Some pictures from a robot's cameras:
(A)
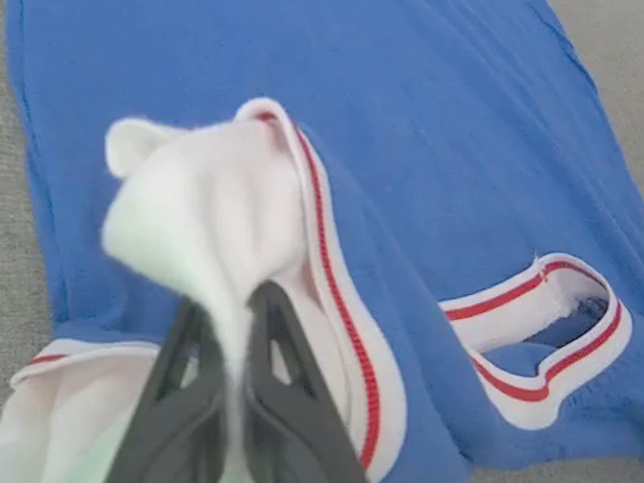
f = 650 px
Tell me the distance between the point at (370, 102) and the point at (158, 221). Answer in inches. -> Approx. 8 inches
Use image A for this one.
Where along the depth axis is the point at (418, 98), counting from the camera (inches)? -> Approx. 12 inches
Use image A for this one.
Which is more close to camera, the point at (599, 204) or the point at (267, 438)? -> The point at (267, 438)
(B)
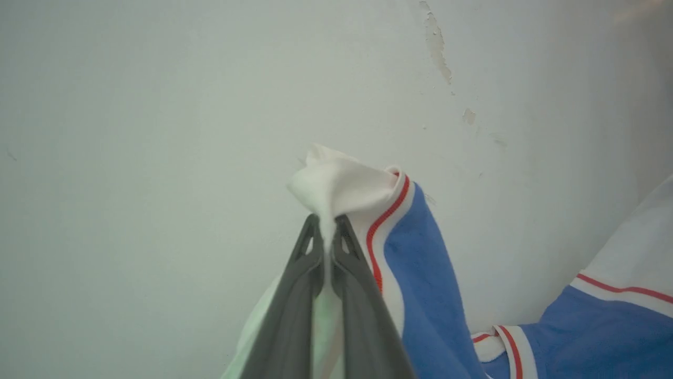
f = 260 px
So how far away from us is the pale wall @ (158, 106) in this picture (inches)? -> Approx. 8 inches
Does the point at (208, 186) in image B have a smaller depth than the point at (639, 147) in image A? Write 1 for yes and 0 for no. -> 1
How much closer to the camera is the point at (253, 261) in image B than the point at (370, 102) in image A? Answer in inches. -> 3 inches
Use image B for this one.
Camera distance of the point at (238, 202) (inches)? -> Approx. 8 inches
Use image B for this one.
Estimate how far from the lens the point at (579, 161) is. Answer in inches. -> Approx. 12 inches
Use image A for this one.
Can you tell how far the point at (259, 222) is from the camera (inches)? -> Approx. 4 inches
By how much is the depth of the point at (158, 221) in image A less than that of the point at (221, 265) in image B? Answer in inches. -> 4 inches
